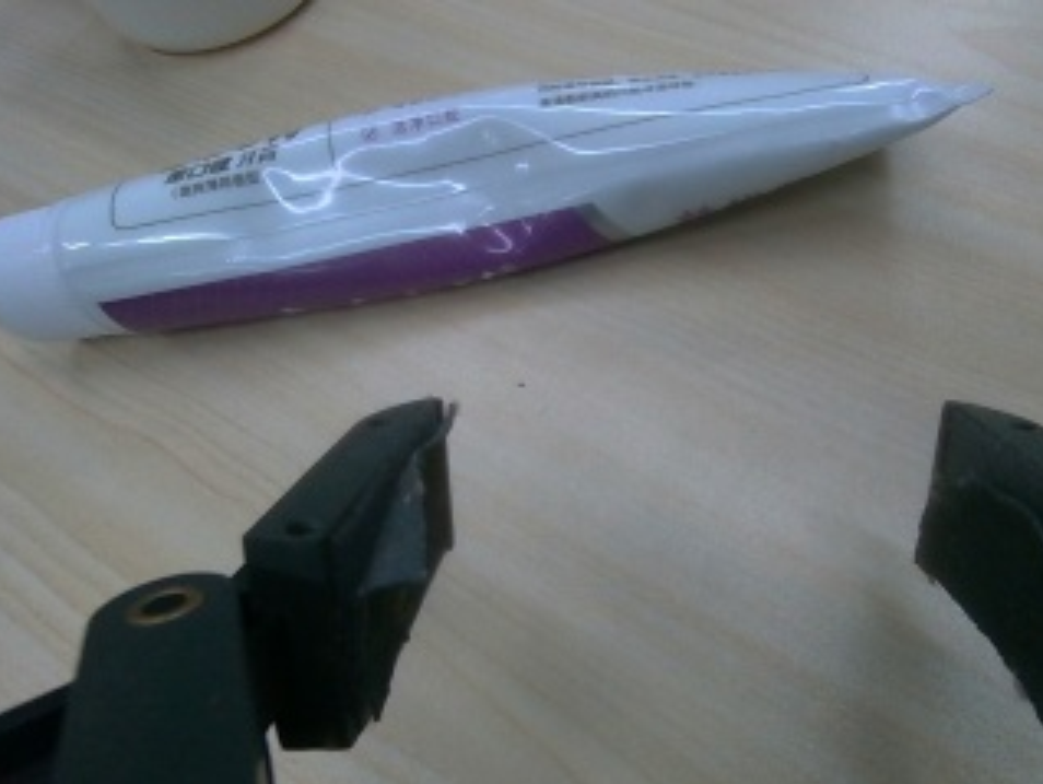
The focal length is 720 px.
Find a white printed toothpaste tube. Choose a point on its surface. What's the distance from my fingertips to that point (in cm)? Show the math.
Where the fingertips would meet: at (678, 434), depth ≈ 11.2 cm
White printed toothpaste tube: at (411, 198), depth ≈ 14.5 cm
Forward = object depth - fingertip depth = 14.5 - 11.2 = 3.3 cm
Right of the fingertips ≈ -5.2 cm
Down from the fingertips ≈ -4.6 cm
Distance = sqrt(forward^2 + right^2 + down^2) = sqrt(3.3^2 + (-5.2)^2 + (-4.6)^2) = 7.7 cm
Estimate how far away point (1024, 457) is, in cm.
7.6
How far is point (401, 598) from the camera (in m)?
0.078
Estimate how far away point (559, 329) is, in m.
0.152
